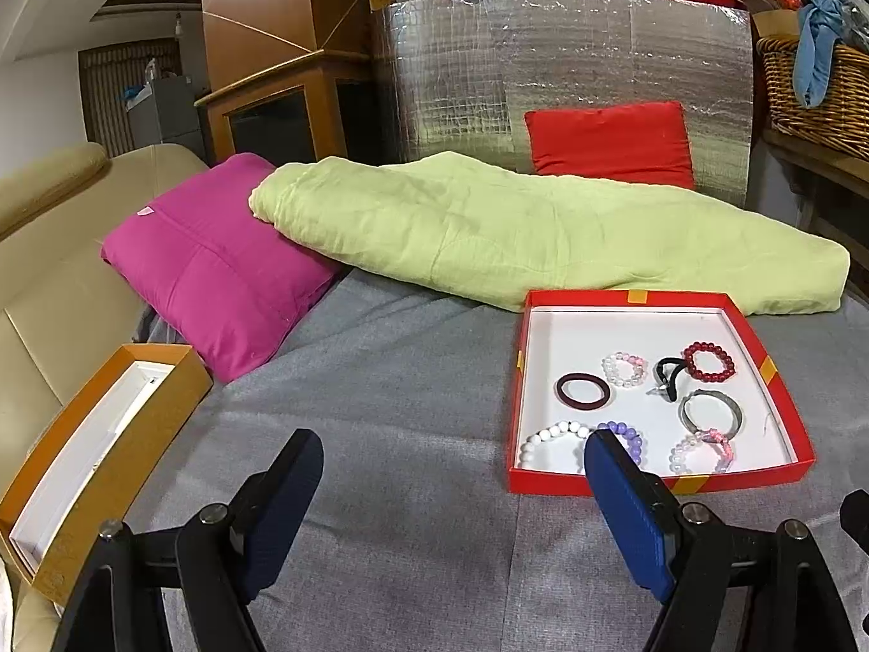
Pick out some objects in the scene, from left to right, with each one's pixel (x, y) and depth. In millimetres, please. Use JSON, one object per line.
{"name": "magenta pillow", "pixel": [221, 276], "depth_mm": 460}
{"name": "red shallow box", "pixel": [562, 332], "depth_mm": 434}
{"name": "beaded bracelet", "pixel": [580, 430], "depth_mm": 303}
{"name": "beaded bracelet", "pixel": [610, 364], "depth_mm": 375}
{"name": "beaded bracelet", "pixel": [628, 436], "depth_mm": 293}
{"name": "red pillow", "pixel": [646, 143], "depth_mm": 774}
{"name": "black hair tie", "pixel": [666, 387], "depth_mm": 319}
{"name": "beaded bracelet", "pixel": [712, 437], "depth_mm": 264}

